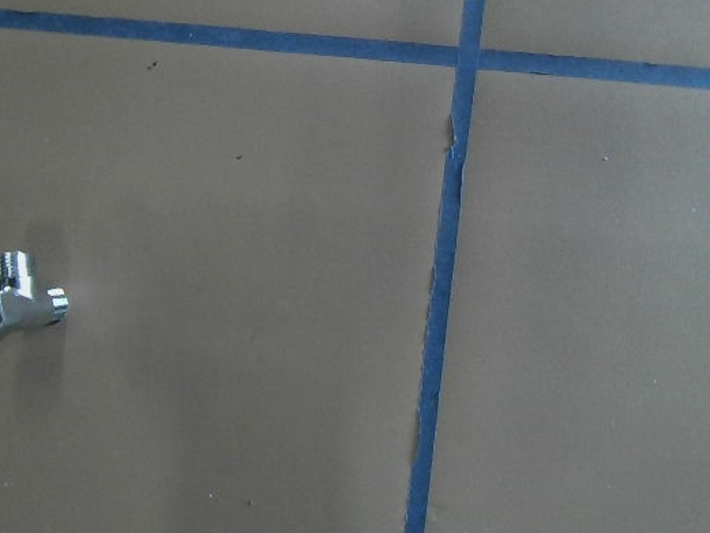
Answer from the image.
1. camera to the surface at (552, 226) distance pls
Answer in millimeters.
312mm.
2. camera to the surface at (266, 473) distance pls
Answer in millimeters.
327mm.
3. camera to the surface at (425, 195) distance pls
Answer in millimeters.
317mm.
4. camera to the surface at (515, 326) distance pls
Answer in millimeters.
315mm.
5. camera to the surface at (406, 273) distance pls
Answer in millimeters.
319mm.
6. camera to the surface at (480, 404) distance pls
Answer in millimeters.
317mm.
